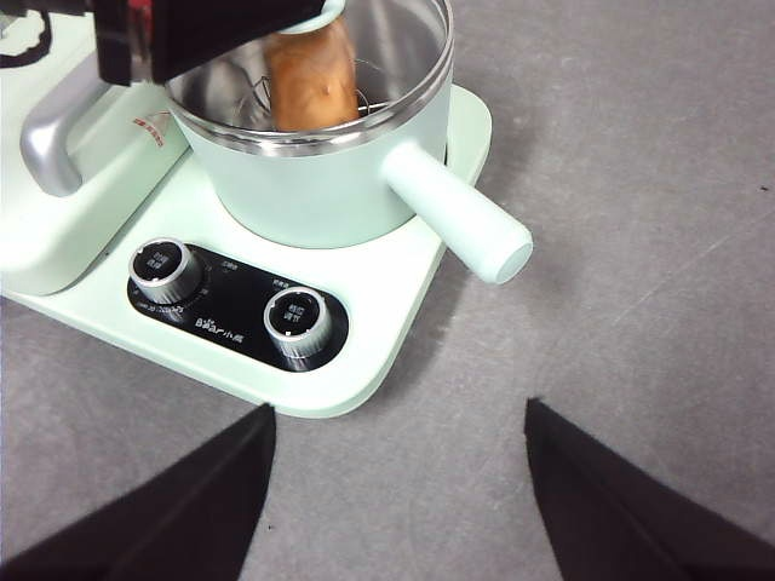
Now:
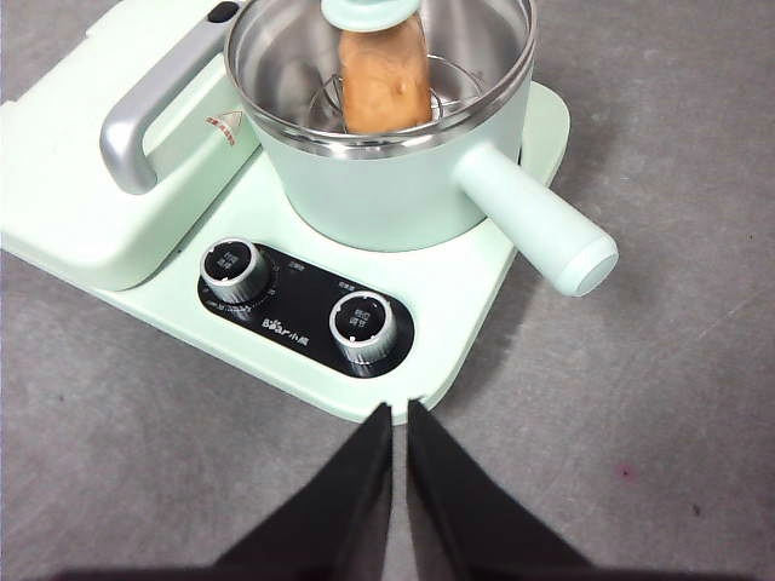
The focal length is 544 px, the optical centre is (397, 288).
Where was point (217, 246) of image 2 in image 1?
[146, 247]
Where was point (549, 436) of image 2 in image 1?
[480, 420]
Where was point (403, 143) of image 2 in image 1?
[331, 140]
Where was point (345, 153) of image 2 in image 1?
[275, 150]
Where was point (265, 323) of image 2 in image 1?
[198, 323]
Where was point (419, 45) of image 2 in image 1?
[344, 48]
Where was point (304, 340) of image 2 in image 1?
[239, 338]
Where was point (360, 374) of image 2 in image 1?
[296, 368]
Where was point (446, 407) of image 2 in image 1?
[383, 398]
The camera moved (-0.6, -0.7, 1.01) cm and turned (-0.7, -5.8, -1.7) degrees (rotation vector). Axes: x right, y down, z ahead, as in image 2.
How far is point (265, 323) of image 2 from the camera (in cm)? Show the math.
Same point in image 1: (198, 323)
Lens distortion: small
With the camera's turn undone = (198, 323) rotated by (0.7, 5.8, 1.7) degrees = (258, 310)
Disparity in y = 310 - 323 = -13 px
Pixels from centre = 310 - 288 = 22 px
Depth = (focal length * move down - pixels from centre * move ahead) / disparity = (544 * (-0.7) - 22 * 1.01) / (-13) = (-380.8 - 22.22) / (-13) = -403.02 / (-13) = 31.0 cm
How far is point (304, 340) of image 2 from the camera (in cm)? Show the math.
Same point in image 1: (239, 338)
Lens distortion: small
With the camera's turn undone = (239, 338) rotated by (0.7, 5.8, 1.7) degrees = (296, 326)
Disparity in y = 326 - 340 = -14 px
Pixels from centre = 326 - 288 = 38 px
Depth = (focal length * move down - pixels from centre * move ahead) / disparity = (544 * (-0.7) - 38 * 1.01) / (-14) = (-380.8 - 38.38) / (-14) = -419.18 / (-14) = 29.9 cm
